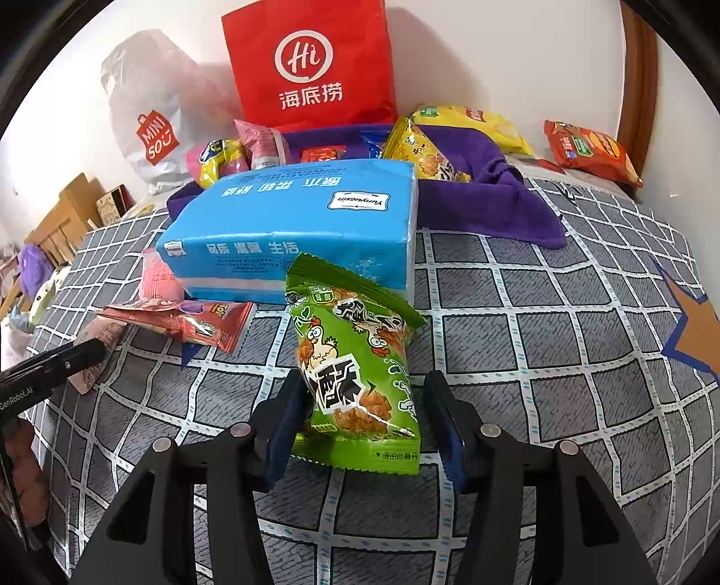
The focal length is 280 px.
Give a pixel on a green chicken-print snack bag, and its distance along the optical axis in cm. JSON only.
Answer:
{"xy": [356, 360], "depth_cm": 9.3}

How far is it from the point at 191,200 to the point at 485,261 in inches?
10.33

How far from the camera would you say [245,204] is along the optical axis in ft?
0.45

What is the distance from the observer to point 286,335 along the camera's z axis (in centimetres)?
14.8

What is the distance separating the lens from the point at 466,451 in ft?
0.22

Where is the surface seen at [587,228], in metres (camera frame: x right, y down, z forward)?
(0.203, -0.071, 0.185)

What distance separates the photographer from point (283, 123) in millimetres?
337

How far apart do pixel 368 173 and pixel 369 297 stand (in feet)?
0.25

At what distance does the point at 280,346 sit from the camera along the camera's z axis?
14.3cm

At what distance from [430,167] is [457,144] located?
0.14 m

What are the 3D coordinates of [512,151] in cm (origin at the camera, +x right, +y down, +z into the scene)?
(20.8, -21.8, 30.7)

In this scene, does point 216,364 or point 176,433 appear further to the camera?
point 216,364

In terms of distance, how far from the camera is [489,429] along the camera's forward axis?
73 mm

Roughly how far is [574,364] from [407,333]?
3.70 inches

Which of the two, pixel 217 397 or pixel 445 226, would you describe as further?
pixel 445 226

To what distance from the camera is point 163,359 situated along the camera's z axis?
0.469 ft

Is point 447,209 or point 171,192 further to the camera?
point 171,192

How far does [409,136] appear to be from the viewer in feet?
0.63
